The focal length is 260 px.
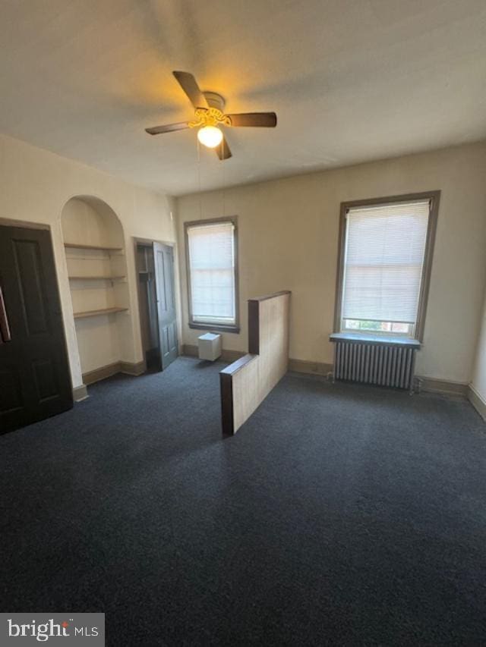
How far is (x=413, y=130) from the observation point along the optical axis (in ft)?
8.30

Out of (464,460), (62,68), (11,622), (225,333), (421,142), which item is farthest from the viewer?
(225,333)

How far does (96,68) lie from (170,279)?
3.01 m

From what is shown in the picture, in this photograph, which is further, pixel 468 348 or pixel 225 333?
pixel 225 333

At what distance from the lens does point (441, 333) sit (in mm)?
3221

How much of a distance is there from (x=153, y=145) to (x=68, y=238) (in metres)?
1.70

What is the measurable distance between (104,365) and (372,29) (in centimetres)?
447

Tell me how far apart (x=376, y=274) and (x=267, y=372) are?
1.94 m

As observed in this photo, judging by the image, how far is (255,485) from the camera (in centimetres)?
193

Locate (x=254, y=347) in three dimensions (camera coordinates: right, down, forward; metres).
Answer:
(0.12, 0.27, 2.92)

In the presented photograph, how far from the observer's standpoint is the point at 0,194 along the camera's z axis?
250 cm

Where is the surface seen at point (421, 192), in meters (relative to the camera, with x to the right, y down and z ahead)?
(2.13, -1.56, 3.07)

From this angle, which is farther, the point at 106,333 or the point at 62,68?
the point at 106,333

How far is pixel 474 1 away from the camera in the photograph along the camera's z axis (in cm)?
131

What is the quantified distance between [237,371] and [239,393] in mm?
251

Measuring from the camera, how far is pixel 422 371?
3.37 metres

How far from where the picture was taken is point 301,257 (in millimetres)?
3838

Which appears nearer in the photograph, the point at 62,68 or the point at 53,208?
the point at 62,68

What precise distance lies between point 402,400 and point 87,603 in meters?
3.33

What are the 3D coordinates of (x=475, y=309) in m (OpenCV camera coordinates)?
(2.74, -0.16, 3.04)

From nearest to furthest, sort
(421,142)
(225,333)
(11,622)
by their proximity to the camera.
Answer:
(11,622) < (421,142) < (225,333)

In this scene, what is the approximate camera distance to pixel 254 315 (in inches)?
111

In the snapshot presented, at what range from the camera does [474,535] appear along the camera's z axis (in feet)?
5.07
